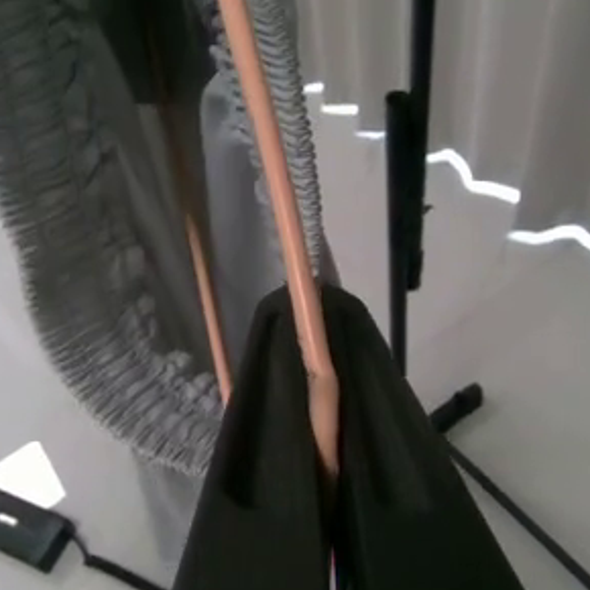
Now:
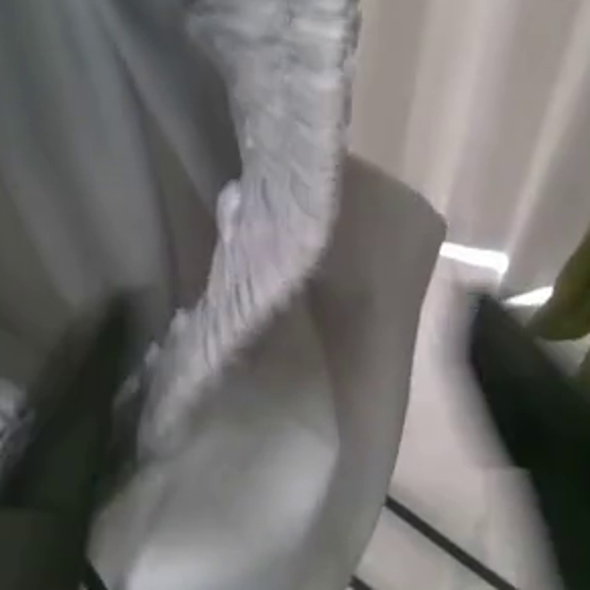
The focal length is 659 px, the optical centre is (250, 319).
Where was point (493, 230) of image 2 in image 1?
out of view
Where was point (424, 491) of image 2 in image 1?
[566, 519]
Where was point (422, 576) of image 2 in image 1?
out of view
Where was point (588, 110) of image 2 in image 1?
out of view
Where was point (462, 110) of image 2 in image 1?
out of view
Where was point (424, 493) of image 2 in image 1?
[566, 521]
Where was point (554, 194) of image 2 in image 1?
out of view
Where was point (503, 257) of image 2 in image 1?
out of view
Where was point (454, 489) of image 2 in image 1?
out of view
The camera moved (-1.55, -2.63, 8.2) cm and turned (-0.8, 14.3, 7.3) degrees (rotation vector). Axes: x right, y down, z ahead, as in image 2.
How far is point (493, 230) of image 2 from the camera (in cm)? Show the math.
In image 1: out of view, so can't triangulate
Depth by eye ≈ 137.6 cm
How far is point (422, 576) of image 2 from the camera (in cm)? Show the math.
In image 1: out of view, so can't triangulate
Depth by eye ≈ 106.8 cm
